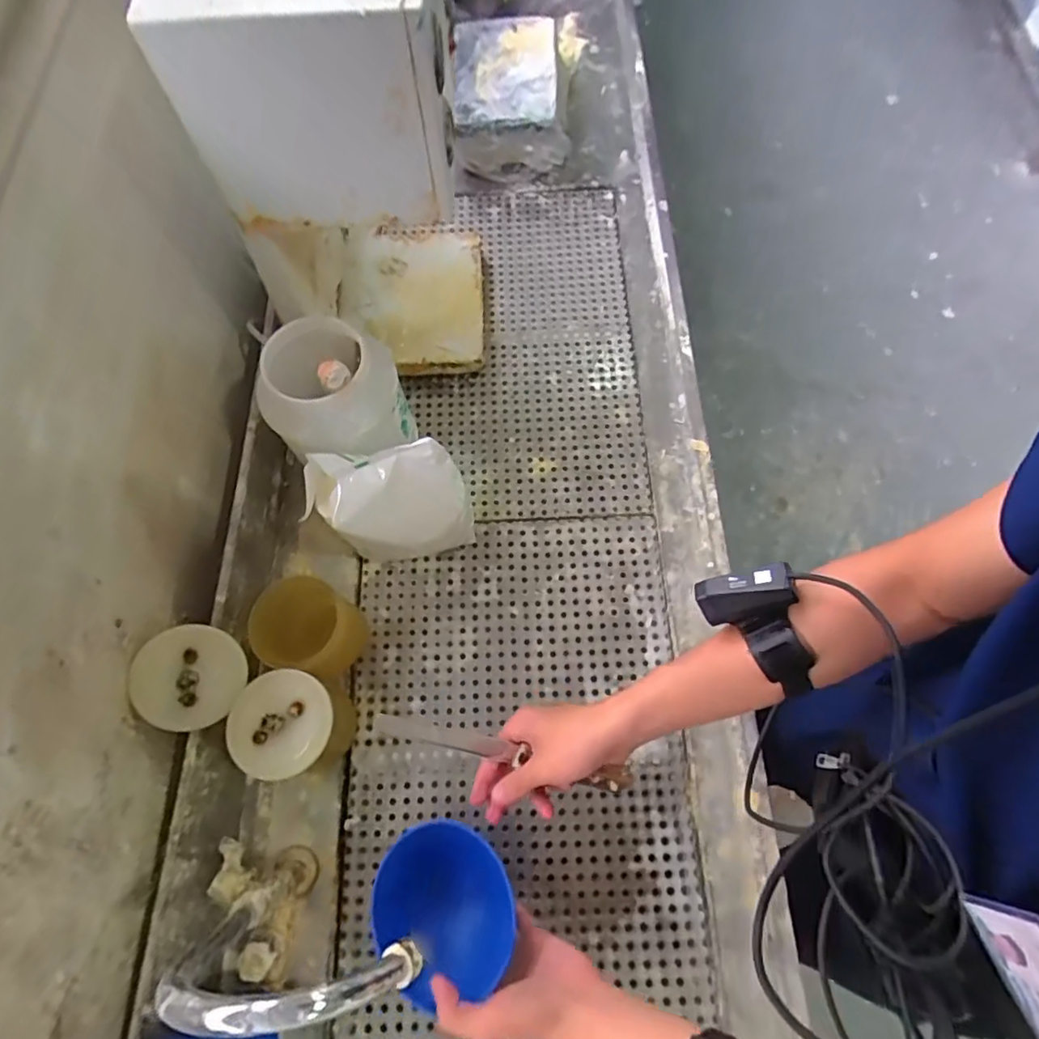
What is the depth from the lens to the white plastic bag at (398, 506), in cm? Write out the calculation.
Opposite edges: (302, 517), (474, 517)
True size across the view ≈ 18.6 cm
Size in the image = 474 - 302 = 172 px
Focal length ≈ 580 px
Distance from the camera = focal length × true size / size in the image = 580 × 18.6 / 172 = 62.7 cm
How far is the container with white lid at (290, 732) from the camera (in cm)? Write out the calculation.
Opposite edges: (225, 725), (355, 725)
True size across the view ≈ 14.0 cm
Size in the image = 355 - 225 = 130 px
Distance from the camera = focal length × true size / size in the image = 580 × 14.0 / 130 = 62.5 cm
